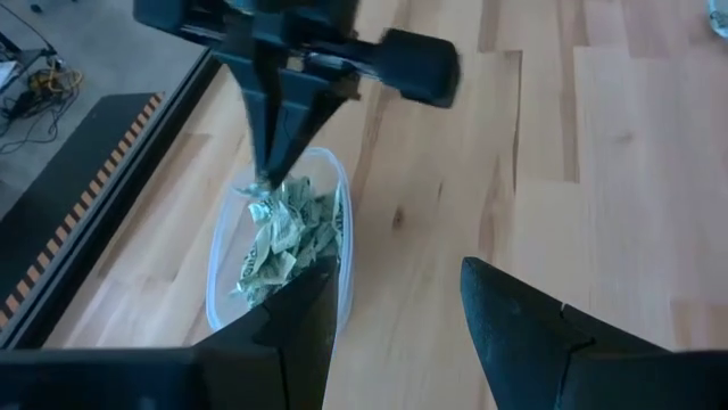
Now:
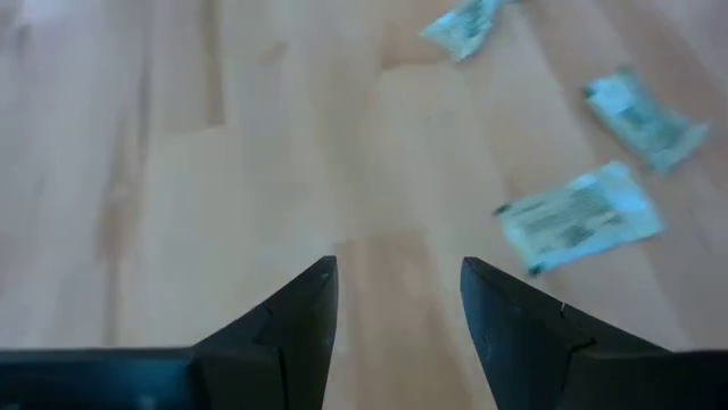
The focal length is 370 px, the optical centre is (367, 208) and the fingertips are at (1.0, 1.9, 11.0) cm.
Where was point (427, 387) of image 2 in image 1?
out of view
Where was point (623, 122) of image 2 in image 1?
out of view
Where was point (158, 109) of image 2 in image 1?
[525, 159]
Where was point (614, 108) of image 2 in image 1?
out of view
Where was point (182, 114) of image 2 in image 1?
[544, 167]
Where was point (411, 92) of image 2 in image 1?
out of view
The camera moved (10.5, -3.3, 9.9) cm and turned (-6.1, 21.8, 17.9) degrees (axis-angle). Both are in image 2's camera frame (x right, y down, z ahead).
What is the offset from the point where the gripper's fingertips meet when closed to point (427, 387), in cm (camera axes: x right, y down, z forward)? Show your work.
In image 1: out of view, so can't triangulate
Depth ~ 14.4 cm
Right of the camera = (x - centre x) * depth / focal length = (427 - 367) * 14.4 / 370 = 2.3 cm
Down from the camera = (y - centre y) * depth / focal length = (387 - 208) * 14.4 / 370 = 7.0 cm
Offset = (right, down, depth) - fingertips = (2.3, 7.0, 14.4) - (1.0, 1.9, 11.0) = (1.3, 5.1, 3.4) cm
Between the fingers? no
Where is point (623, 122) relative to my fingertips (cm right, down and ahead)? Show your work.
In image 1: out of view, so can't triangulate
Depth ~ 17.4 cm
Right of the camera ~ 12.2 cm
Down from the camera ~ -4.1 cm
Offset = (right, down, depth) - fingertips = (12.2, -4.1, 17.4) - (1.0, 1.9, 11.0) = (11.2, -6.0, 6.4) cm
Between the fingers? no
